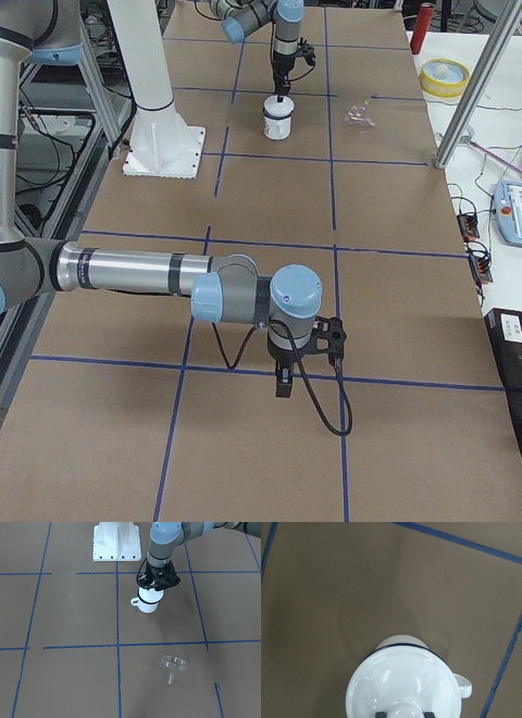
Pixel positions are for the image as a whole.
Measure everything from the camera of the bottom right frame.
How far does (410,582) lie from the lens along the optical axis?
0.282 m

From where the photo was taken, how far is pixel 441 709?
0.176 metres

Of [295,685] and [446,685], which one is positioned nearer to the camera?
[446,685]

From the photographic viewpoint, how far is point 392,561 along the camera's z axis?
0.281 m

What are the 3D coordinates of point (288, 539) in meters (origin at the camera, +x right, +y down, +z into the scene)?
(-0.156, -0.123, 0.287)

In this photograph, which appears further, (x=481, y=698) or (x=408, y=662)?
(x=481, y=698)

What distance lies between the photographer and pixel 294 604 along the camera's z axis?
0.293m

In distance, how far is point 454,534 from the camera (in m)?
0.274

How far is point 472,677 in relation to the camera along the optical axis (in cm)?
28.8

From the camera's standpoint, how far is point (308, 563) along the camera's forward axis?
0.944 ft

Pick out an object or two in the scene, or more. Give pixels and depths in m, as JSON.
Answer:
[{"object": "white knobbed lid", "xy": [400, 681], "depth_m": 0.169}]

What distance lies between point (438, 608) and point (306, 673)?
0.230 metres

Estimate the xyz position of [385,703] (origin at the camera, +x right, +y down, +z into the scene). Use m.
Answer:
(-0.005, 0.073, 0.168)

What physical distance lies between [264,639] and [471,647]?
322 mm

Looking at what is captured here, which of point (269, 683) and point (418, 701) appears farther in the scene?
point (269, 683)

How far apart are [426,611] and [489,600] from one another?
92 mm

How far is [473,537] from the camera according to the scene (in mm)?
273

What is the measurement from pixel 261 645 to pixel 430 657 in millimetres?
273
